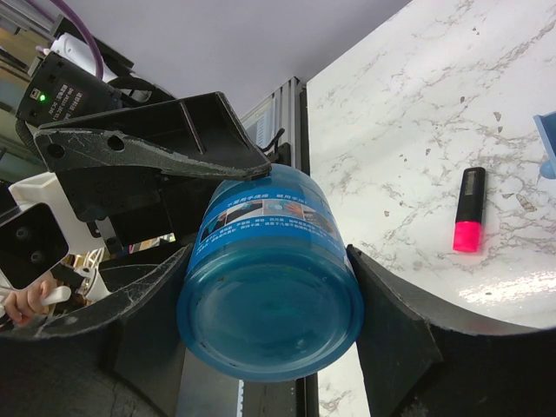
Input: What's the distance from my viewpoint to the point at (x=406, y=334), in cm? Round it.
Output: approximately 8 centimetres
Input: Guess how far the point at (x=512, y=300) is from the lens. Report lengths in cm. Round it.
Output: approximately 34 centimetres
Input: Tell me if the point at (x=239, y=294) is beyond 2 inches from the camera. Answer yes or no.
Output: yes
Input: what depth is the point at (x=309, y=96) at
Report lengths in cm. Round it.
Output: approximately 76 centimetres
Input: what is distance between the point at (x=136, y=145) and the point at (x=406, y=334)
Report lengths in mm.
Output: approximately 146 millimetres
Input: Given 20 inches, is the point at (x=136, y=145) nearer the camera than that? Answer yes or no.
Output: yes
